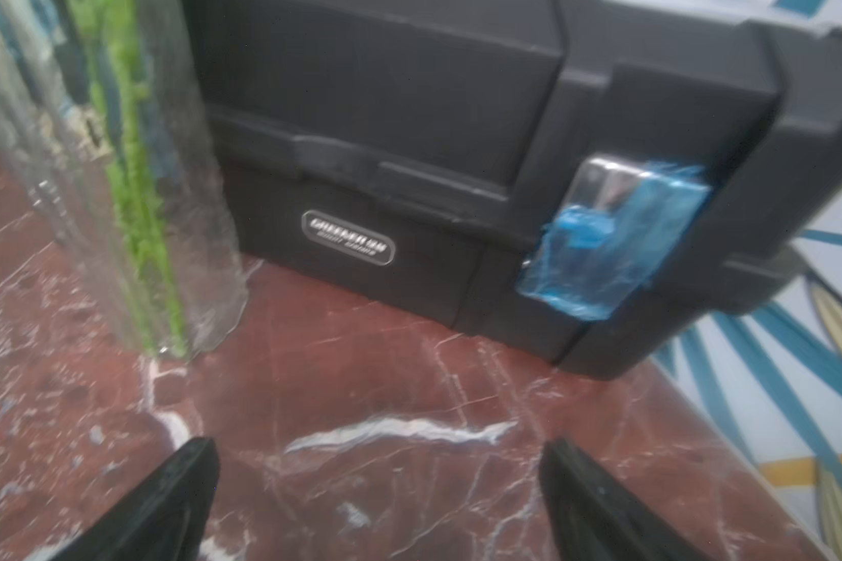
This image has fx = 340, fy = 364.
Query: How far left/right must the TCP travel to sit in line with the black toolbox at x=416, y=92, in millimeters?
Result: 16 right
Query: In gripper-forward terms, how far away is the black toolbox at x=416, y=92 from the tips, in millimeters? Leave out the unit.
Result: 100
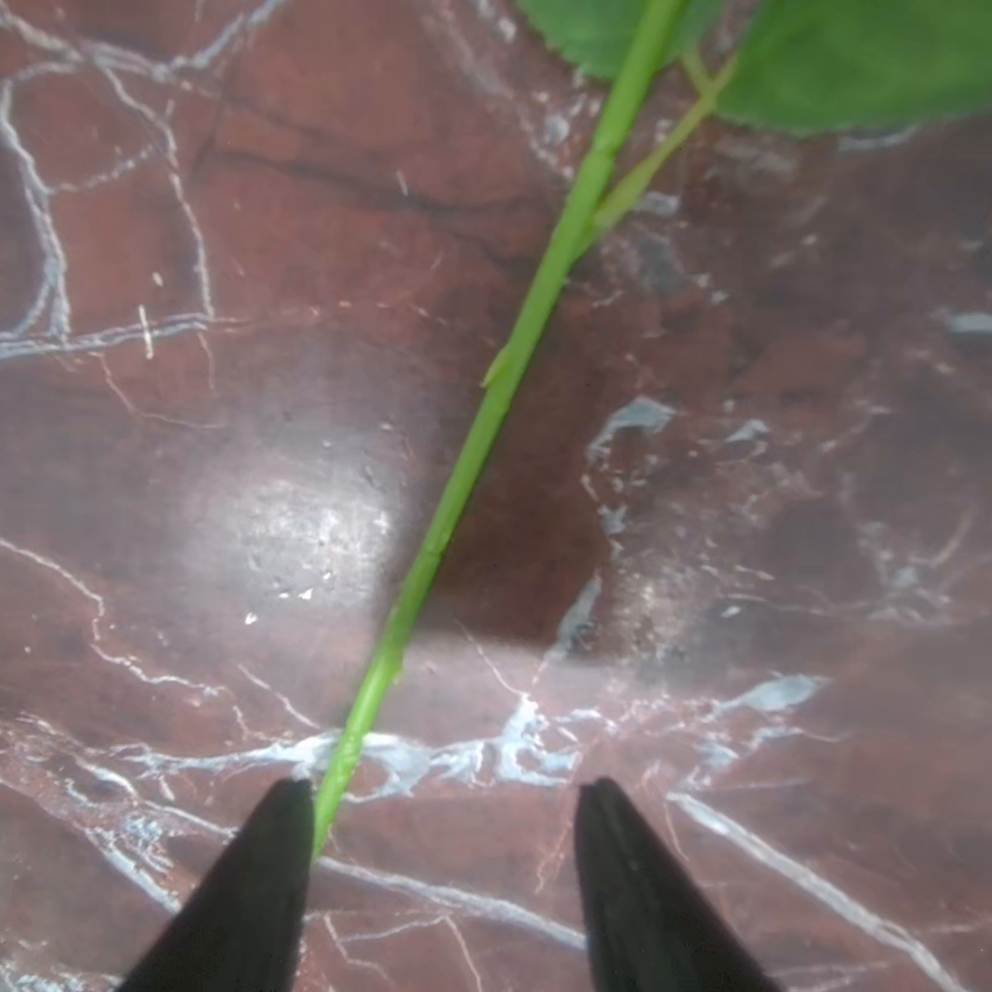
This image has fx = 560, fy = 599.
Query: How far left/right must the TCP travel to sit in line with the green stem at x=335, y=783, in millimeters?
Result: 26 left
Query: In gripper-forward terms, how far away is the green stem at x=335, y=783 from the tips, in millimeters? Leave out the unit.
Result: 27
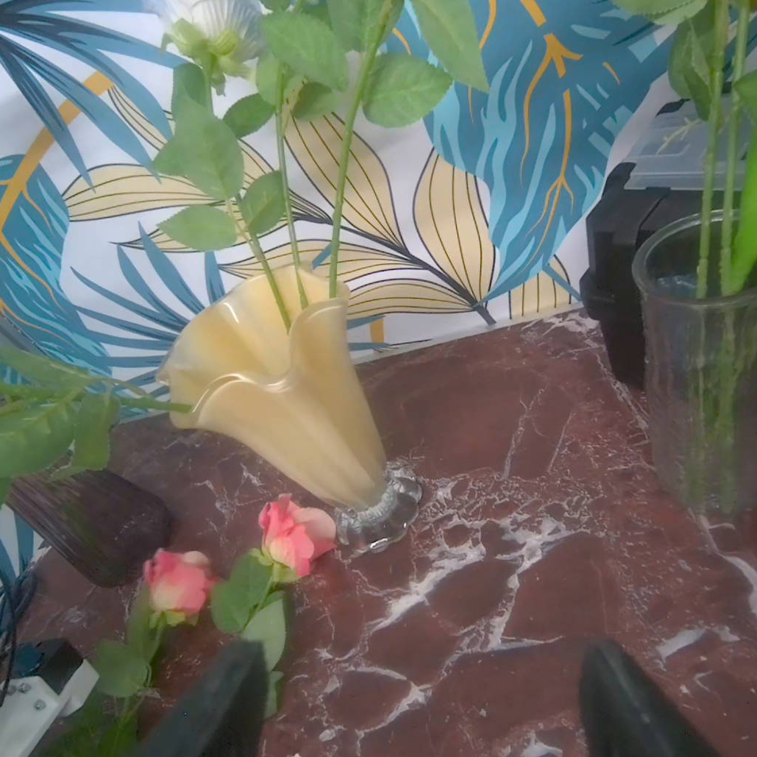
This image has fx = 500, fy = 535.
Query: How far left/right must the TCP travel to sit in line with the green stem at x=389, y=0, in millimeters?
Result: 16 left
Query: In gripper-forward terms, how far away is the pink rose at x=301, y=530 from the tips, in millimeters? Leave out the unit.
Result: 283
